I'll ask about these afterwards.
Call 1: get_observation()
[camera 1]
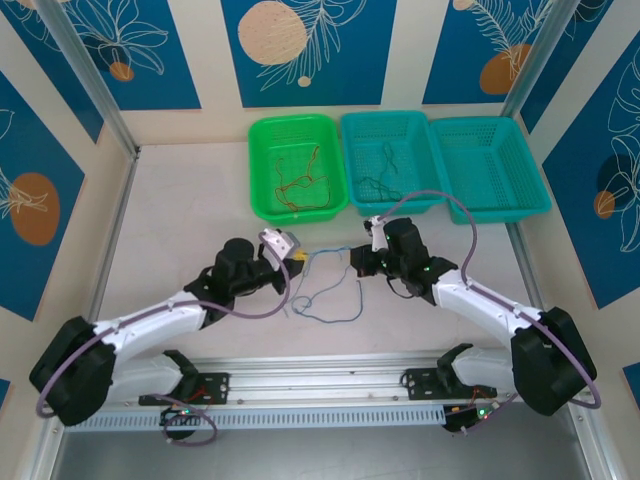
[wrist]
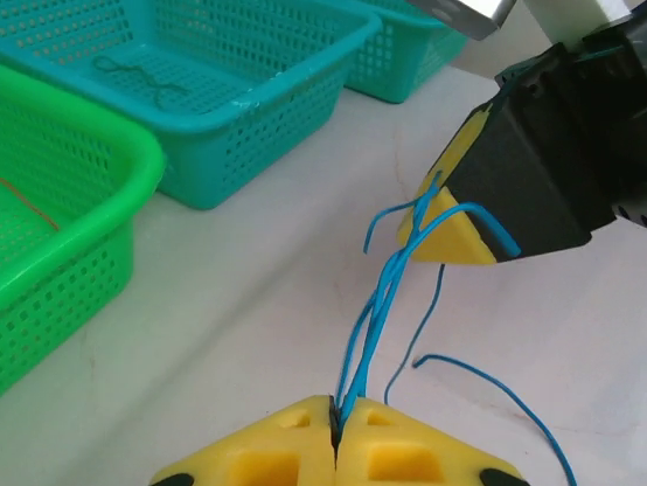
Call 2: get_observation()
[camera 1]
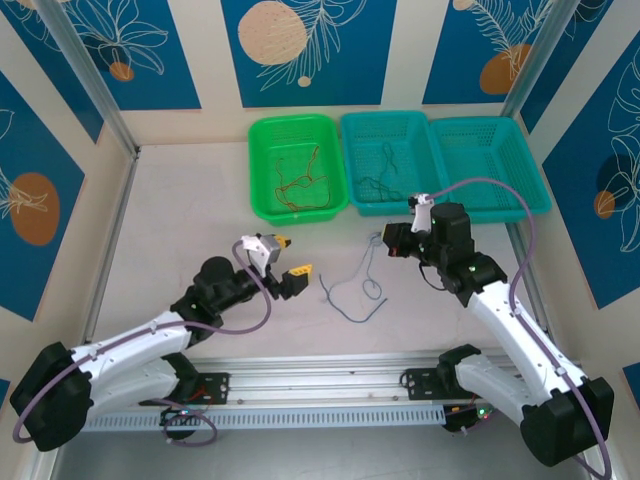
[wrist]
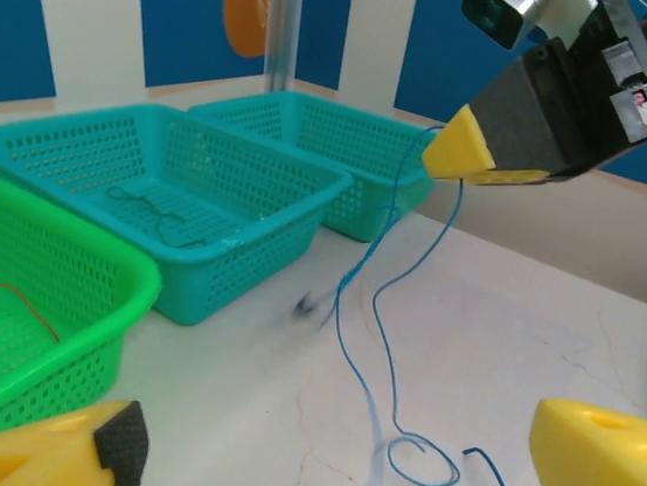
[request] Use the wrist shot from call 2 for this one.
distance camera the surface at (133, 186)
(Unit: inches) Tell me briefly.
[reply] 25.2 inches or so.
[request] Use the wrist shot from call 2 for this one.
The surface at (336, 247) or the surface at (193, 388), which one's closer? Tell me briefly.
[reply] The surface at (193, 388) sits closer.
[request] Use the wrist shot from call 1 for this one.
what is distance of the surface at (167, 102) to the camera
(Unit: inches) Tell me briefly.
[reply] Its depth is about 19.2 inches.
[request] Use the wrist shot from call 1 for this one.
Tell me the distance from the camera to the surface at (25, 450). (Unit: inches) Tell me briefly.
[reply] 9.3 inches from the camera.
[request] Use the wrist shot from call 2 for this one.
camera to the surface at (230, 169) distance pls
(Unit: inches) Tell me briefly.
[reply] That's 23.9 inches.
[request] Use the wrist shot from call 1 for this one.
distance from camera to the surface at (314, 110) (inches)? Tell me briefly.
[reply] The depth is 16.7 inches.
